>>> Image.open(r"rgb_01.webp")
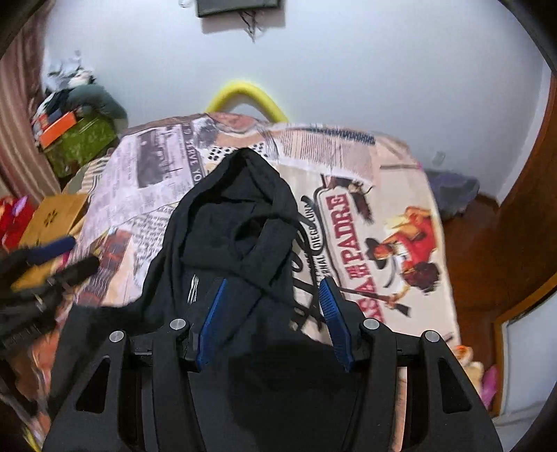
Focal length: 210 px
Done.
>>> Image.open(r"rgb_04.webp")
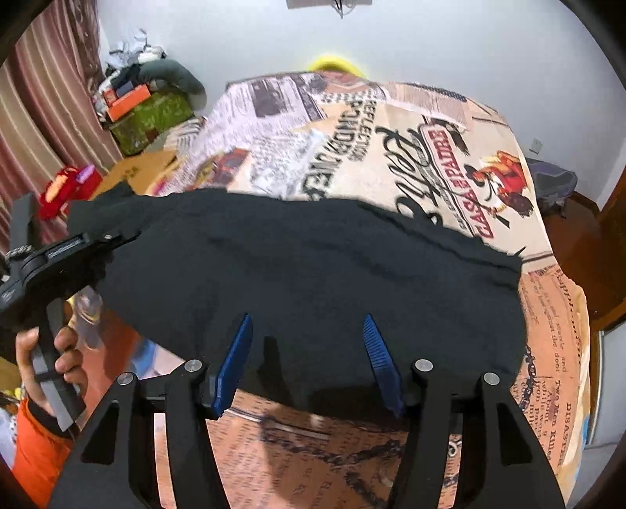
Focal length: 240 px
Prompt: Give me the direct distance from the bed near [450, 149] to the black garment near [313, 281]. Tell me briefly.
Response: Best guess: 39.1cm.

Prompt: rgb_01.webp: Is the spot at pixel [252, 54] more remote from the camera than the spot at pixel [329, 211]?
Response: yes

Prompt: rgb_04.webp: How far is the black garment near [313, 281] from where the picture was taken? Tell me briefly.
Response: 17.4cm.

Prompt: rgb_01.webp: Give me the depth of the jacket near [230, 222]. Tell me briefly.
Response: Depth: 28.1cm.

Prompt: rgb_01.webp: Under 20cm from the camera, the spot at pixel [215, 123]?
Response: no

